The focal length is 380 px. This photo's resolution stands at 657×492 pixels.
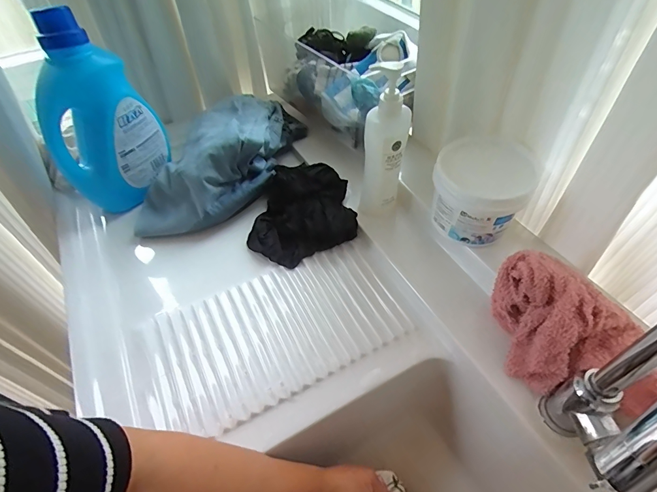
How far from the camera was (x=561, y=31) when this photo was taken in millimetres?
385

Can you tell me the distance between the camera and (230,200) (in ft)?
2.031

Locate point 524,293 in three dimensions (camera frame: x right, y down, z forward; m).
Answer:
(0.230, 0.056, 0.441)

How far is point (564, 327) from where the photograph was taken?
0.399 m

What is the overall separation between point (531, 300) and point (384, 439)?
12.23 inches

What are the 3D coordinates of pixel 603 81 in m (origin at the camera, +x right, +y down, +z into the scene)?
(0.272, -0.163, 0.372)

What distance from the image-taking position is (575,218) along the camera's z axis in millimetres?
468

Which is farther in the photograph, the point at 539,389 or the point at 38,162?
the point at 38,162

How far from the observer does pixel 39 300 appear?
83.9 cm

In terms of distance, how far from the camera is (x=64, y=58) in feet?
1.665

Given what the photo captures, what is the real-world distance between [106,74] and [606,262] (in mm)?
766

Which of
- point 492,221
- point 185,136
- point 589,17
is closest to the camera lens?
point 589,17

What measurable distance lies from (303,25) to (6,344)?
0.944 metres

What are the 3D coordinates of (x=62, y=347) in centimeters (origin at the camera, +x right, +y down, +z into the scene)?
(-61.5, 23.5, 87.0)

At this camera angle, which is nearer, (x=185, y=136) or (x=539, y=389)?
(x=539, y=389)

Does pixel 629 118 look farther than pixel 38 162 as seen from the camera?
No

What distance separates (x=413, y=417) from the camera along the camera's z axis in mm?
574

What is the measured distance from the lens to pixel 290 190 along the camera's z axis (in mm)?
627

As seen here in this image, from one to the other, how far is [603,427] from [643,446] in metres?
0.246

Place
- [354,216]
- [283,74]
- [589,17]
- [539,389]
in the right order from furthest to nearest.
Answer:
1. [283,74]
2. [354,216]
3. [539,389]
4. [589,17]

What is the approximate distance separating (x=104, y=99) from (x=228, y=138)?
18.4 centimetres

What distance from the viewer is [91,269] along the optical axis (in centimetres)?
78.7

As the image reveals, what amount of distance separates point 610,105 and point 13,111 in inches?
32.84
